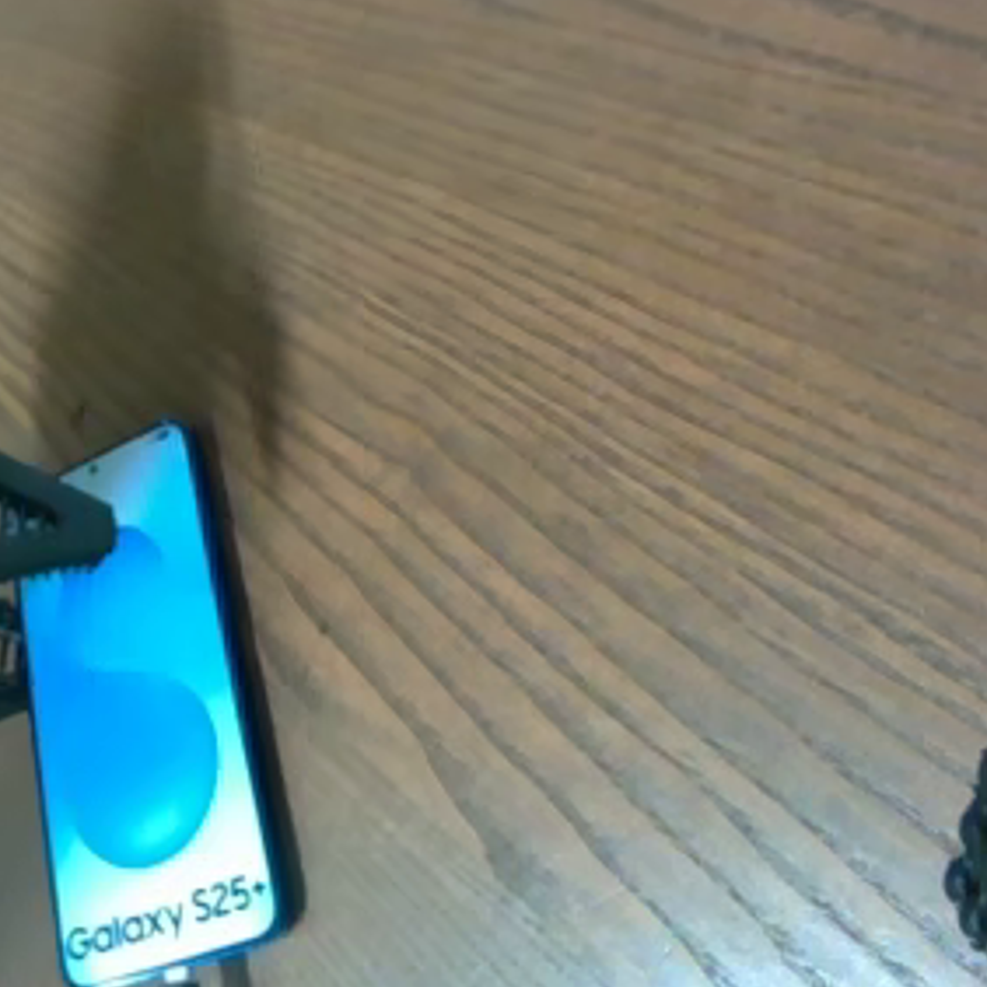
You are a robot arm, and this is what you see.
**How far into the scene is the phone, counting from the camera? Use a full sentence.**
In this image, the depth of the phone is roughly 0.310 meters.

